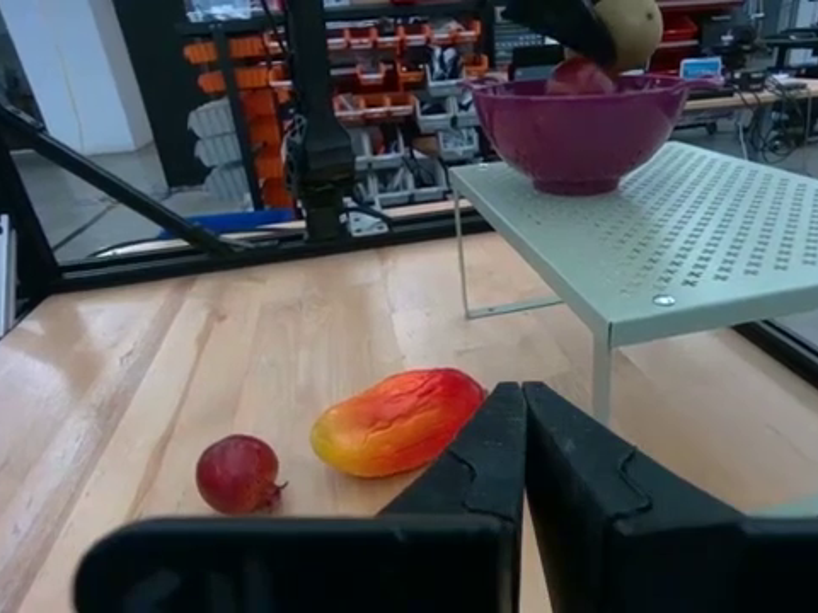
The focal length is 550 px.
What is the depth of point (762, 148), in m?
2.862
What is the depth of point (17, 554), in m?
0.333
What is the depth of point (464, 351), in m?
0.516
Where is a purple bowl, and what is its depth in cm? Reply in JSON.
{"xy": [573, 142], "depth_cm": 34.8}
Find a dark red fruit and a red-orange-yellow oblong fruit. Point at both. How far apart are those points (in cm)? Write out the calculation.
Dark red fruit: at (236, 465), depth ~ 33.5 cm
Red-orange-yellow oblong fruit: at (387, 431), depth ~ 35.4 cm
Offset in the image plane ~ 9.2 cm
Depth offset = 35.4 - 33.5 = 1.9 cm
Straight-line distance = sqrt(offset in the image plane**2 + depth offset**2) = sqrt(9.2**2 + 1.9**2) = 9.4 cm
